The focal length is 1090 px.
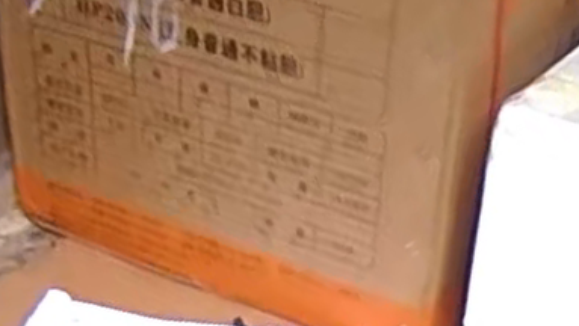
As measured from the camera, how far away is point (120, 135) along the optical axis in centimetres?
103.7

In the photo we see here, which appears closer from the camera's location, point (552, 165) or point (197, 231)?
point (552, 165)

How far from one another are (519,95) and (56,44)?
0.448 meters

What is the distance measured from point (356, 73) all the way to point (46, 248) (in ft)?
1.400

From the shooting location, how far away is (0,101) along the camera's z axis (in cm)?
112.8

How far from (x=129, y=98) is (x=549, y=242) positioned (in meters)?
0.407

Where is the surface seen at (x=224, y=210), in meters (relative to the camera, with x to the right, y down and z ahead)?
(-0.058, 0.043, 0.989)

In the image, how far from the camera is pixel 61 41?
40.54 inches

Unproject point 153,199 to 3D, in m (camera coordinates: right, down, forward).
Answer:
(-0.127, 0.035, 1.034)

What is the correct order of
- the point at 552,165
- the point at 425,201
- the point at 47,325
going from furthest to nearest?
1. the point at 47,325
2. the point at 425,201
3. the point at 552,165

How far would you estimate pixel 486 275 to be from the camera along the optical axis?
87.4 cm

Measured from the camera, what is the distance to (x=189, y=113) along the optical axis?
97.2 cm

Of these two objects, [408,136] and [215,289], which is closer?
[408,136]

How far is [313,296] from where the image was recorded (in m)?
0.985

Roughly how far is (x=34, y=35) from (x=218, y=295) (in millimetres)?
302

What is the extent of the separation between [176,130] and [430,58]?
29.0cm

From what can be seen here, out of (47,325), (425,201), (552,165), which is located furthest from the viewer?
(47,325)

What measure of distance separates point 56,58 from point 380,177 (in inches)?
13.40

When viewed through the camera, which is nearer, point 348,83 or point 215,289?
point 348,83

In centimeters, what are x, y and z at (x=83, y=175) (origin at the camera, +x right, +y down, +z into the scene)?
(-19.5, 1.3, 106.2)

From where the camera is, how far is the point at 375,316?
95.8 centimetres

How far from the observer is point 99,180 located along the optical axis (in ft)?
3.471

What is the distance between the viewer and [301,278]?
3.213 feet
